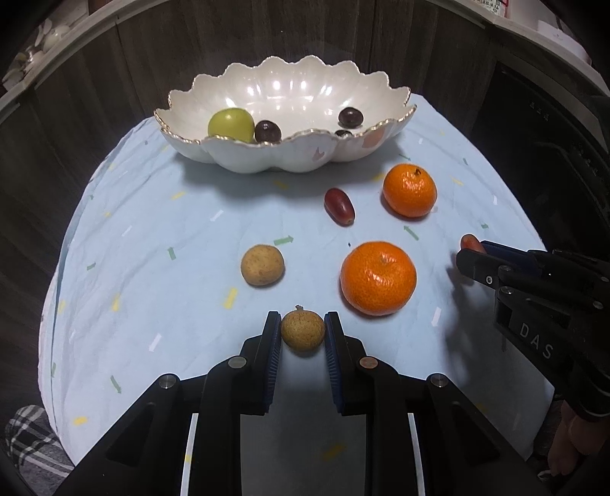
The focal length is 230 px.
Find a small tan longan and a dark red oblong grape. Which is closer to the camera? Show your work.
Small tan longan: pixel (302, 335), depth ≈ 10.5 cm
Dark red oblong grape: pixel (339, 206), depth ≈ 17.3 cm
Depths: 10.5 < 17.3
Closer: small tan longan
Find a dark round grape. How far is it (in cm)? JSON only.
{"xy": [267, 131], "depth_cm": 21.1}
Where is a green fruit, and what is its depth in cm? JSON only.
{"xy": [231, 125], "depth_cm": 18.9}
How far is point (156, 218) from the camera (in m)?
0.18
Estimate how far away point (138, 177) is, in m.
0.21
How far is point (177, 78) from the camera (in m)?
0.37
